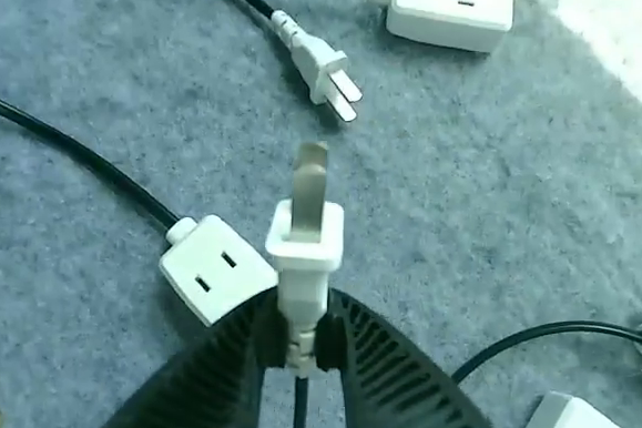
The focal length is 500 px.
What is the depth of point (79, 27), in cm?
20.9
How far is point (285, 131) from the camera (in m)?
0.206
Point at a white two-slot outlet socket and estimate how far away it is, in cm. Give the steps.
Location: (217, 267)
Endpoints: (179, 296), (242, 238)
Apparent size = √((242 - 179)² + (296 - 238)²) = 86 px
True size ≈ 2.9 cm
Depth = focal length × true size / apparent size = 500 × 2.9 / 86 = 16.9 cm
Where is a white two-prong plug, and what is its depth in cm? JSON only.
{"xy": [306, 236], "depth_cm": 9.7}
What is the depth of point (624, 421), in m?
0.189
